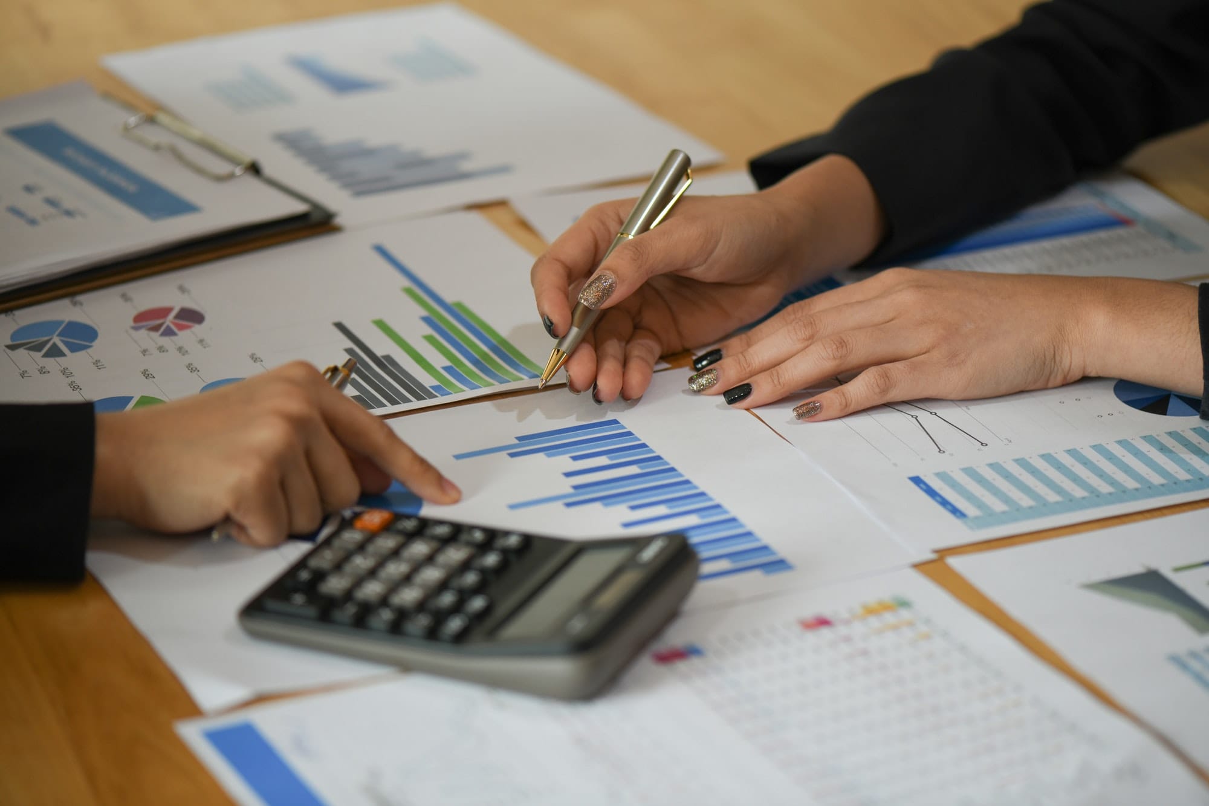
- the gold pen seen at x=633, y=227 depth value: 86.8 centimeters
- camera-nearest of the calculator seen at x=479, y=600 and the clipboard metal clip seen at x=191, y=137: The calculator
